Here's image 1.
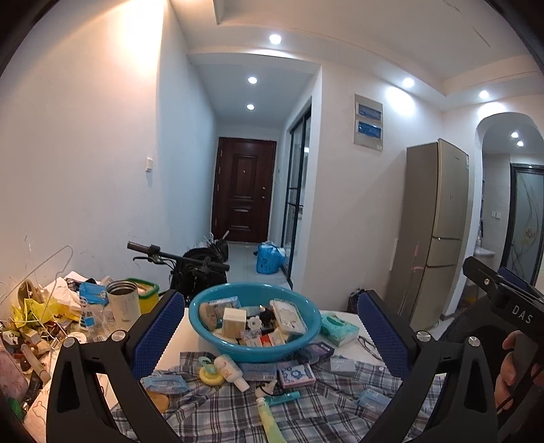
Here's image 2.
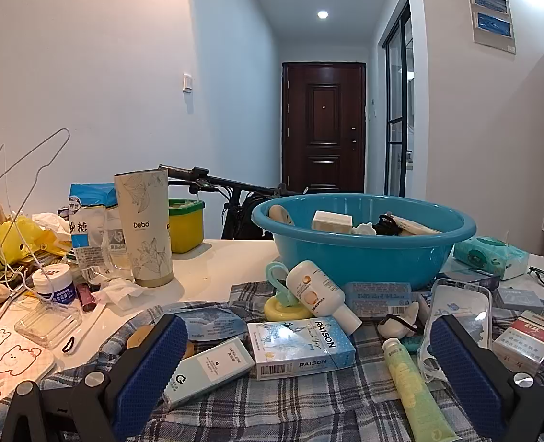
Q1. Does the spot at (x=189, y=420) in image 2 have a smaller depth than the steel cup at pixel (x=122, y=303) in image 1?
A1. yes

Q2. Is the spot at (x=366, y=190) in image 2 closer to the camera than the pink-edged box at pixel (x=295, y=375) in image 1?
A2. no

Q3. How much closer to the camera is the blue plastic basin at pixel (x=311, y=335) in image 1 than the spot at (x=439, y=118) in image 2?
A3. 92.6 cm

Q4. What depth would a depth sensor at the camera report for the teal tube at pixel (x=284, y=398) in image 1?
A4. 31.1 cm

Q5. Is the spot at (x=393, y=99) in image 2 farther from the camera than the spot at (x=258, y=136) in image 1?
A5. no

